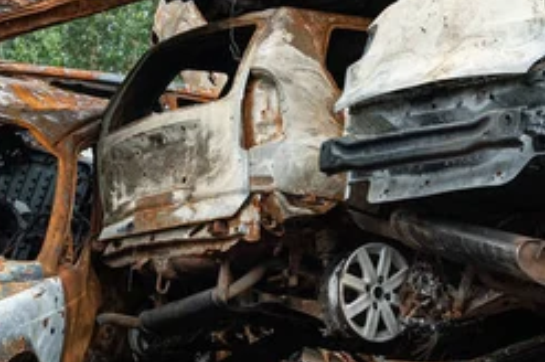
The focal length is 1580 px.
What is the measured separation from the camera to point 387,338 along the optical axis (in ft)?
24.5

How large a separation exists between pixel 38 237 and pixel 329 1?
2.21 meters

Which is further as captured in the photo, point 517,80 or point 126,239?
point 126,239

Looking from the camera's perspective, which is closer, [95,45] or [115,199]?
[115,199]

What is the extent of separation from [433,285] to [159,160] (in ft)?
6.16

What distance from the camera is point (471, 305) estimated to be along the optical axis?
725 centimetres

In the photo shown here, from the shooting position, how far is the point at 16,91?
9.38 m

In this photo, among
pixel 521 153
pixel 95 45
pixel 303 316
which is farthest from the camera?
pixel 95 45

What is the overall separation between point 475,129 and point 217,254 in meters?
1.90

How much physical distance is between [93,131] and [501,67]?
3.10 metres

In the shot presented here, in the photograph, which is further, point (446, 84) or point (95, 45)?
point (95, 45)

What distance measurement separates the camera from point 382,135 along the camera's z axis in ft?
23.4

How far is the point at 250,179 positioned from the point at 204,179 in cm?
40

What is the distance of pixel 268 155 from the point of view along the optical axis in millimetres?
7936

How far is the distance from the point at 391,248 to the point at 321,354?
135 centimetres

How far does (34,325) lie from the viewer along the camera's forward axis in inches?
319

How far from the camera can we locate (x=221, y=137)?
27.0 feet

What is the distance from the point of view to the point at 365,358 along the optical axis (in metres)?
8.67

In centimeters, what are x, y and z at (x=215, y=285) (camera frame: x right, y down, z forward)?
(-30, 55, 838)

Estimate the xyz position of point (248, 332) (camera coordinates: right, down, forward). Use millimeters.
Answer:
(-146, 897, 9477)

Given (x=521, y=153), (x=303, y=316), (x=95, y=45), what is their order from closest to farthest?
1. (x=521, y=153)
2. (x=303, y=316)
3. (x=95, y=45)

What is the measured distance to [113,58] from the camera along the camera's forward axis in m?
21.1

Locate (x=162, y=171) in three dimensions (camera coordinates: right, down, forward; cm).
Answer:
(-60, -5, 856)
